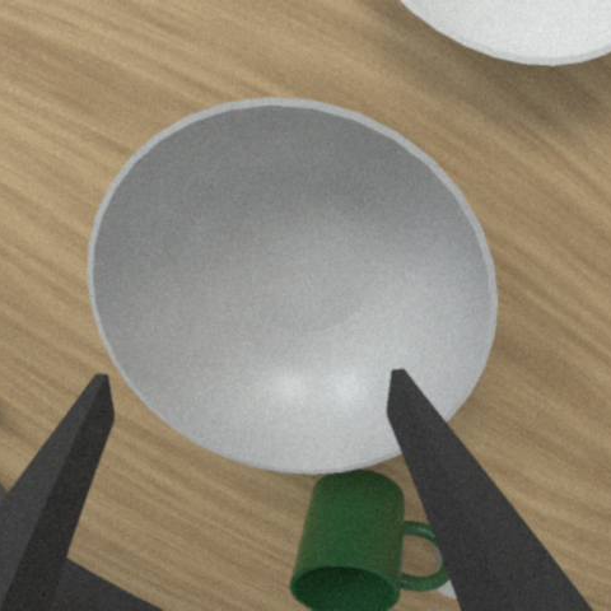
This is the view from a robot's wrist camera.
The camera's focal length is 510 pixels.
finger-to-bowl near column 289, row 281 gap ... 4.9 inches
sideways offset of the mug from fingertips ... right by 2.4 inches
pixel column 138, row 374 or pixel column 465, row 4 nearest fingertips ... pixel column 138, row 374
